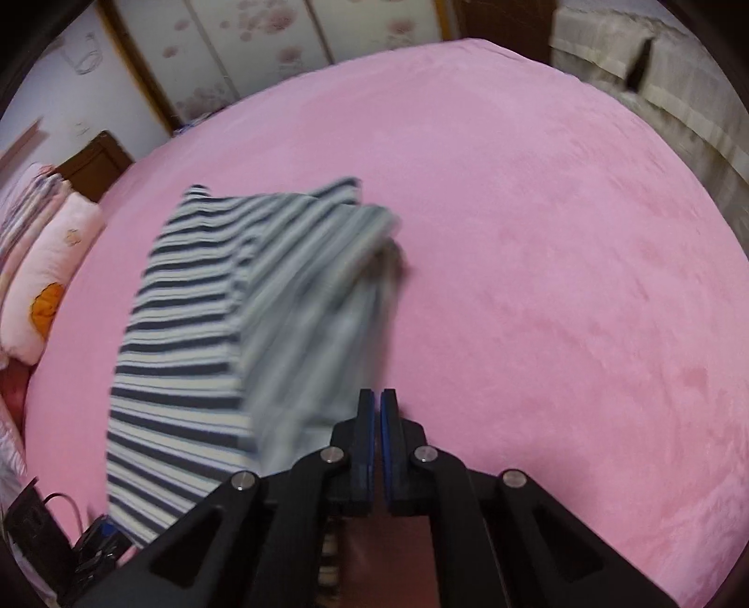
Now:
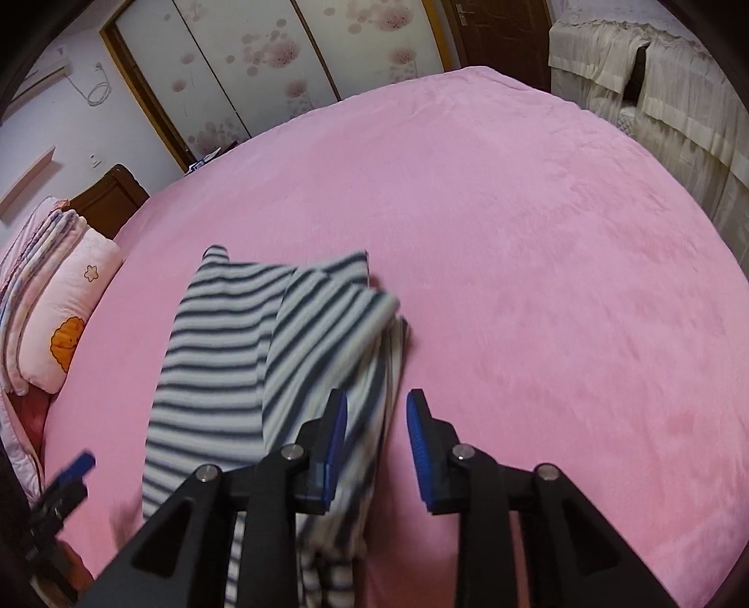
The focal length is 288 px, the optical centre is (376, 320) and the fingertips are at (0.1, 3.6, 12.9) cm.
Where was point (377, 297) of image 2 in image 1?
[374, 213]
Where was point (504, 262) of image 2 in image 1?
[506, 198]
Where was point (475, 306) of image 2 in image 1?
[476, 236]
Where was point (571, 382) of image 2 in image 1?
[583, 317]
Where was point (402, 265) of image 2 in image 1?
[396, 198]
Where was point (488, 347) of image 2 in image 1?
[492, 276]
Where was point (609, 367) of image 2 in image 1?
[620, 306]
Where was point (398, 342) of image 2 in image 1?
[392, 269]
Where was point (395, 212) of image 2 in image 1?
[390, 153]
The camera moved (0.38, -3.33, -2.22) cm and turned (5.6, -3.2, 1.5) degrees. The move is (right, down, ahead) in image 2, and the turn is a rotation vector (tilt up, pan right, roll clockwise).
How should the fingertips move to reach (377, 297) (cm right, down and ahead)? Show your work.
In image 1: (374, 213)
Lens distortion: too large to triangulate
Estimated depth: about 20.4 cm
Right of the camera = (x - centre x) * depth / focal length = (377 - 376) * 20.4 / 288 = 0.1 cm
Down from the camera = (y - centre y) * depth / focal length = (297 - 320) * 20.4 / 288 = -1.6 cm
From the fingertips = (right, down, depth) - fingertips = (0.1, -1.6, 20.4) - (0.1, 3.6, 12.9) = (0.0, -5.2, 7.5) cm
Between the fingers? no
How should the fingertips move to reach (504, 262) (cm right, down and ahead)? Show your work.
In image 1: (506, 198)
Lens distortion: too large to triangulate
Estimated depth: about 23.1 cm
Right of the camera: about 11.3 cm
Down from the camera: about -5.1 cm
From the fingertips = (right, down, depth) - fingertips = (11.3, -5.1, 23.1) - (0.1, 3.6, 12.9) = (11.2, -8.7, 10.2) cm
Between the fingers? no
